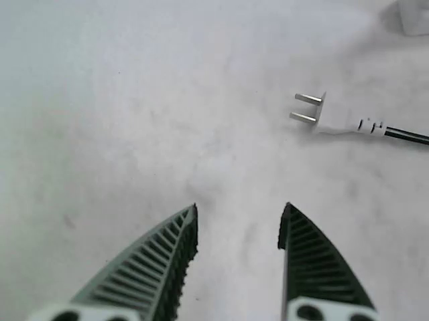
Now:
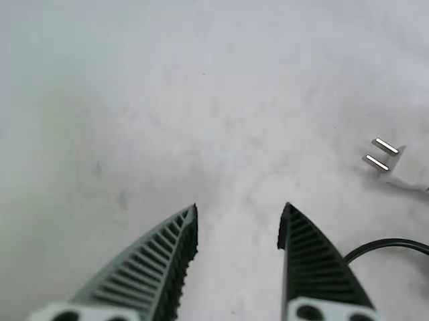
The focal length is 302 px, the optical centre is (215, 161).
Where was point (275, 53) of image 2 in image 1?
[184, 35]
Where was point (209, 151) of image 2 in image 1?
[143, 150]
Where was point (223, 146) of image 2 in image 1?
[156, 142]
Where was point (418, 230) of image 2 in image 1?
[360, 170]
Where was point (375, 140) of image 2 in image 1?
[297, 94]
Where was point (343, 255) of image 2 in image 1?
hidden
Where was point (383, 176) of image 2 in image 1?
[314, 128]
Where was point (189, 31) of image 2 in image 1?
[95, 37]
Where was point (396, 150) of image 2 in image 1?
[319, 99]
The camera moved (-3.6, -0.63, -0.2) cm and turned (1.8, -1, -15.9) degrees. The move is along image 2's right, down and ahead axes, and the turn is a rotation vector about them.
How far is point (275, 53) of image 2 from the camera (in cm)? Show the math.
In image 1: (184, 35)
Lens distortion: small
With the camera's turn undone = (184, 35) rotated by (-1.8, 1, 15.9) degrees = (224, 43)
Parallax in x = 224 − 275 = -51 px
Pixels from centre = 224 − 215 = 9 px
Depth = (focal length × move right − pixels from centre × move ahead) ÷ parallax = (302 × (-3.6) − 9 × (-0.2)) ÷ (-51) = (-1087.2 − (-1.8)) ÷ (-51) = -1085.4 ÷ (-51) = 21.3 cm
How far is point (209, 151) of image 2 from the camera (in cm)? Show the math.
In image 1: (143, 150)
Lens distortion: small
With the camera's turn undone = (143, 150) rotated by (-1.8, 1, 15.9) degrees = (153, 141)
Parallax in x = 153 − 209 = -56 px
Pixels from centre = 153 − 215 = -62 px
Depth = (focal length × move right − pixels from centre × move ahead) ÷ parallax = (302 × (-3.6) − (-62) × (-0.2)) ÷ (-56) = (-1087.2 − 12.4) ÷ (-56) = -1099.6 ÷ (-56) = 19.6 cm
